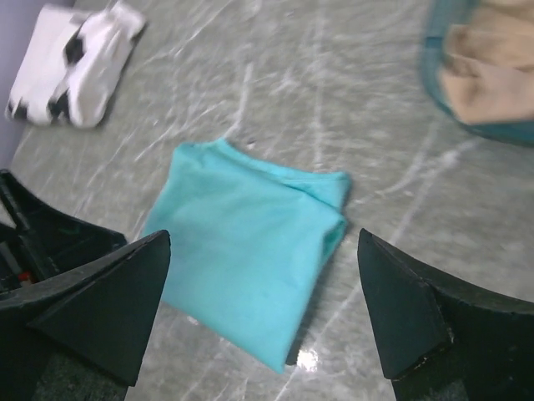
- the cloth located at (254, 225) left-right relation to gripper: left
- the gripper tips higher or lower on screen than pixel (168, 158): lower
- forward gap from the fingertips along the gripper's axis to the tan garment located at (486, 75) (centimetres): 14.7
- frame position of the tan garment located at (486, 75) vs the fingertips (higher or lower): higher
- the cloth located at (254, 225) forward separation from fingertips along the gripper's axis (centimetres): 13.7
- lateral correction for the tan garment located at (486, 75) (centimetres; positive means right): 16.4
